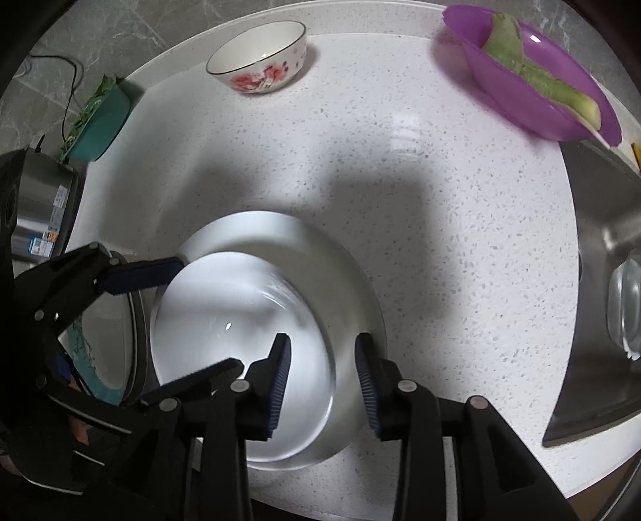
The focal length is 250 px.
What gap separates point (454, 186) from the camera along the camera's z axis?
0.579 ft

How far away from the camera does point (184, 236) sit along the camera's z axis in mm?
217

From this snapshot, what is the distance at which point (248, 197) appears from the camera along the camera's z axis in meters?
0.207

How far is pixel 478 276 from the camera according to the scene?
6.54 inches

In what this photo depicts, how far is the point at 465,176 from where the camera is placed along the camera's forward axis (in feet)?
0.572

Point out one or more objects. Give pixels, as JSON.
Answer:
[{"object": "purple basin", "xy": [533, 76]}, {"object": "teal container", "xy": [102, 120]}]

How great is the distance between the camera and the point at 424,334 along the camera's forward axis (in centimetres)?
17.1

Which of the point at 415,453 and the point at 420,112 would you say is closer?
the point at 415,453

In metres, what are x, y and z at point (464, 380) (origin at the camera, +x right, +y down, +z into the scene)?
(0.114, 0.084, 0.159)

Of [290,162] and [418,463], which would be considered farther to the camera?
[290,162]

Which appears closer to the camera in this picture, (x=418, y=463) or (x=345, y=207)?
(x=418, y=463)

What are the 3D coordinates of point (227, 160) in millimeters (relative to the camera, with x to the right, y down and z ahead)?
(-96, -118, 218)

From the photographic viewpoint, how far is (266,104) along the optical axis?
0.727ft

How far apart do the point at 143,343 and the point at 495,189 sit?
1.322ft

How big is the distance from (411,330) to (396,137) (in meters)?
0.170

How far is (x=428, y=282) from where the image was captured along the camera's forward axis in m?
0.176

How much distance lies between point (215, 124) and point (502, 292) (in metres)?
0.344

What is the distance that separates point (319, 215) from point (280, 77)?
0.171 meters
